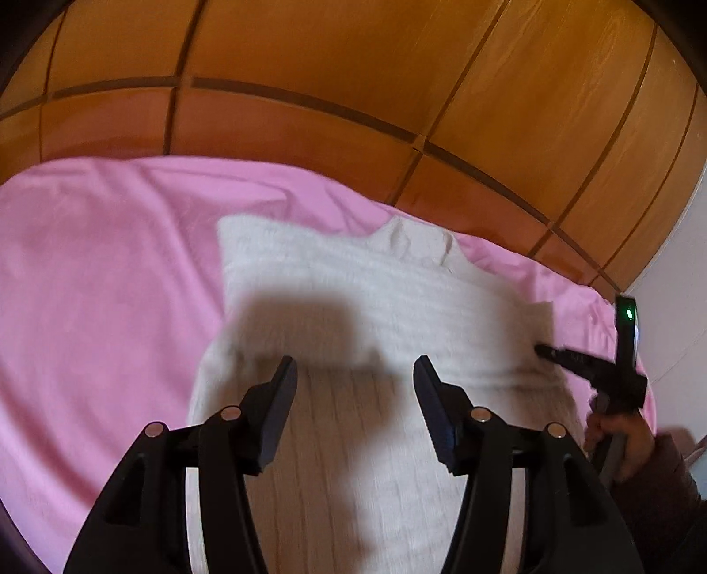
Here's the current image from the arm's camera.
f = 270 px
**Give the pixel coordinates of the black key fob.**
No black key fob in this image

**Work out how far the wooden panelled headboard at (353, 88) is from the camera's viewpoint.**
278 millimeters

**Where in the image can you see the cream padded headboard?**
Not in this picture

